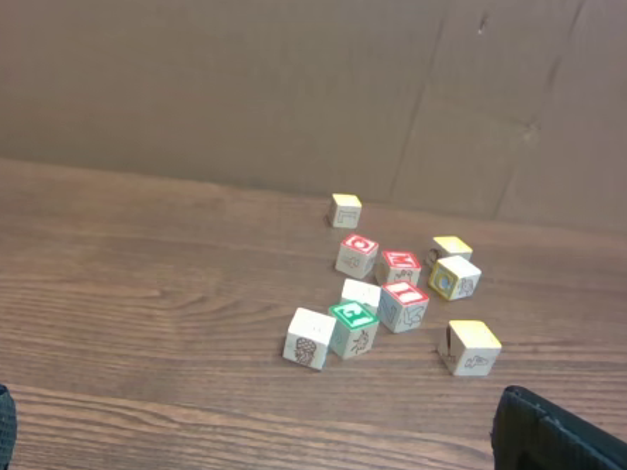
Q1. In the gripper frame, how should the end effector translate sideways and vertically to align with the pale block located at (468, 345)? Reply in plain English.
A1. The gripper should go 162 millimetres right and 139 millimetres down.

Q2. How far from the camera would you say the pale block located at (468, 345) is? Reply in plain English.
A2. 337 millimetres.

